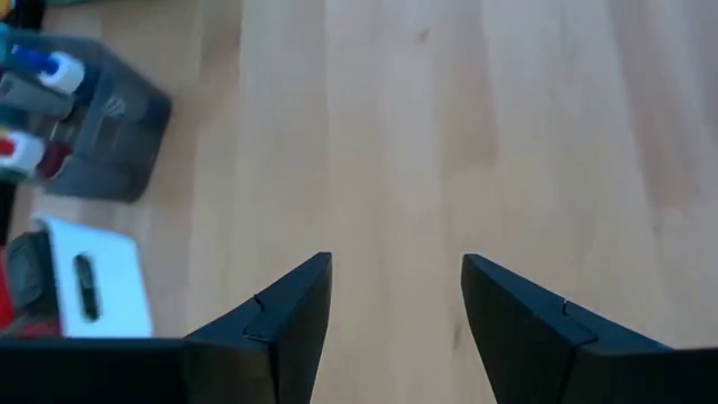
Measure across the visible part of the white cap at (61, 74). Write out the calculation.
Actual size ~ 2.9 cm
Opposite edges: (54, 88), (72, 57)
Size in the image = sqrt((72 - 54)**2 + (88 - 57)**2) = 36 px
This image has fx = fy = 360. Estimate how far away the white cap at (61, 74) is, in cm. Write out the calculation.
Distance from the camera = focal length * actual size / size in the image = 360 * 2.9 / 36 = 29.0 cm
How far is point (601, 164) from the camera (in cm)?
26.5
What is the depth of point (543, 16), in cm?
29.6
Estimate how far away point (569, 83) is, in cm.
28.1
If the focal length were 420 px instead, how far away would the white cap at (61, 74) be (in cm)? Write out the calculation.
Distance from the camera = focal length * actual size / size in the image = 420 * 2.9 / 36 = 33.8 cm
